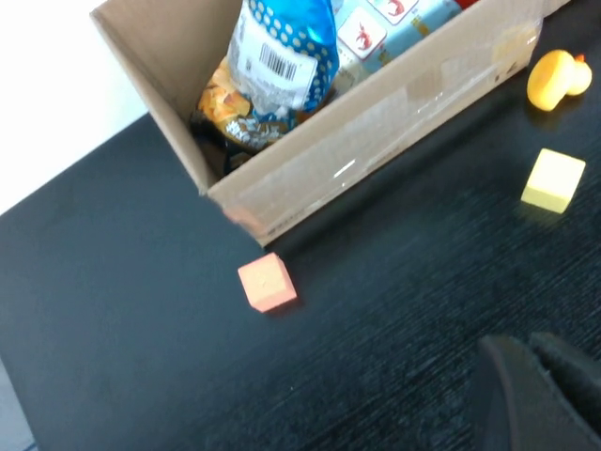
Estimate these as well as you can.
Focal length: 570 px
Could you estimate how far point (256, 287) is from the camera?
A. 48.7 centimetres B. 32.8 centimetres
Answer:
A. 48.7 centimetres
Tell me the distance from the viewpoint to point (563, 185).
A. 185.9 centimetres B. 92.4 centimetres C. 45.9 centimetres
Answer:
C. 45.9 centimetres
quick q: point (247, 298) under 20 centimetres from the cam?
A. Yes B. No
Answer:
B. No
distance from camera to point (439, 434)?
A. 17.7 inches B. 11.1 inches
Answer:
A. 17.7 inches
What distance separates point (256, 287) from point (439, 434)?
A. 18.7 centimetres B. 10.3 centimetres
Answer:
A. 18.7 centimetres
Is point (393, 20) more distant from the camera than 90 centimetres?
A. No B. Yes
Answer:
A. No
